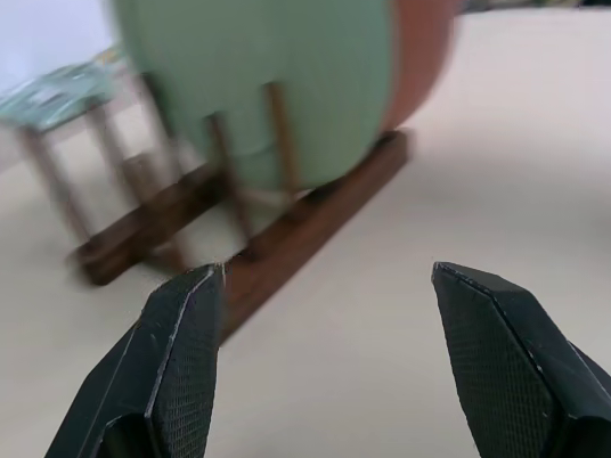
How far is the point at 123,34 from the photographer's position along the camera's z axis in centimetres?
25.7

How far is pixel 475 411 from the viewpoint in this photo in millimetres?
83

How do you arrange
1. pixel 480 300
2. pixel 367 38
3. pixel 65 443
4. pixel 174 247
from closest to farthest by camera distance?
pixel 65 443
pixel 480 300
pixel 367 38
pixel 174 247

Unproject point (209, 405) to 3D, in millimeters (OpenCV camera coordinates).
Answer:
(-18, 34, 84)

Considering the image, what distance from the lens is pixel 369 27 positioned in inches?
7.46

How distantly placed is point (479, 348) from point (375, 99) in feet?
0.503

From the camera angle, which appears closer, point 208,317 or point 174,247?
point 208,317

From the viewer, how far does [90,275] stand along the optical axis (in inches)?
10.36

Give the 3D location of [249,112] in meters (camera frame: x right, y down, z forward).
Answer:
(-0.030, -0.061, 0.237)

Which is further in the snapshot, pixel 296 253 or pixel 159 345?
pixel 296 253

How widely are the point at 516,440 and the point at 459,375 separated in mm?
24

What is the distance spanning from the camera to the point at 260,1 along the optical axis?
0.196 m

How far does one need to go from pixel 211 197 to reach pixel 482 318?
0.844ft

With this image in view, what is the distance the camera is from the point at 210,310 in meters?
0.091

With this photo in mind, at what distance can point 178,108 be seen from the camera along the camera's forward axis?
26.6 centimetres

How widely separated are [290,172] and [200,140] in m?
0.070

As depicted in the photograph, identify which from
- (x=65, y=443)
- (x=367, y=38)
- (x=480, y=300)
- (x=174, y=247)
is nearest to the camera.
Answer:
(x=65, y=443)

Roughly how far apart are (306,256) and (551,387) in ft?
0.661

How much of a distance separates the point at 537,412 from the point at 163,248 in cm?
23.5

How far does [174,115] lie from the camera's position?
27.2cm

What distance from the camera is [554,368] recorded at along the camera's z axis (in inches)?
2.49

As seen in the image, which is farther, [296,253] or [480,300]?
[296,253]

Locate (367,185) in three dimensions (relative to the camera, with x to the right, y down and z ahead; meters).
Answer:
(0.040, -0.028, 0.295)
